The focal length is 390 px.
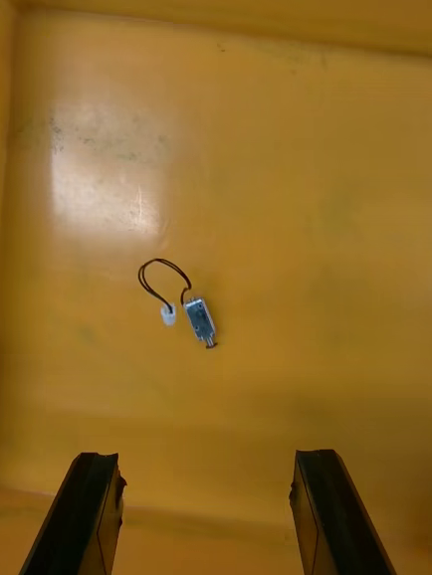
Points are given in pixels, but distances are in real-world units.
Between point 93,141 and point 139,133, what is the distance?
0.025 metres

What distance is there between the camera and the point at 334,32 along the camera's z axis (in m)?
0.190

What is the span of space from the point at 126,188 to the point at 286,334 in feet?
0.383

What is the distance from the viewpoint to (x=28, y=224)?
210mm

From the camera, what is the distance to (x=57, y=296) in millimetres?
215

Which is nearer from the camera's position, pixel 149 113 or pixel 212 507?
pixel 149 113

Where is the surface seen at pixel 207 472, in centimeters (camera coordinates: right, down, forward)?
(-0.5, 10.7, 22.7)

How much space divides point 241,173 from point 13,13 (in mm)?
142

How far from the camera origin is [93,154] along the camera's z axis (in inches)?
8.06

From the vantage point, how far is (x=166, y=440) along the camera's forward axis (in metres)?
0.225

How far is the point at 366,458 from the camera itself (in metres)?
0.224

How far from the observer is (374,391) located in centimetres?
21.8

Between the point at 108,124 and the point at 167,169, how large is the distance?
39 millimetres

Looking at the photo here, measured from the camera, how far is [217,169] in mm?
205

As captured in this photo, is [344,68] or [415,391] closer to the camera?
[344,68]

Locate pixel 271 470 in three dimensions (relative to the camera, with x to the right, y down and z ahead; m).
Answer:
(0.032, 0.105, 0.226)

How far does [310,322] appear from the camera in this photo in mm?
214

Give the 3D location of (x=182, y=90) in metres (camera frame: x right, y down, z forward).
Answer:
(-0.017, -0.102, 0.200)

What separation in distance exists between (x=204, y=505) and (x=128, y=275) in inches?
5.58

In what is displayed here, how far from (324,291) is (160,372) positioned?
0.329ft

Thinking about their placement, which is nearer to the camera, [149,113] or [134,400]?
[149,113]
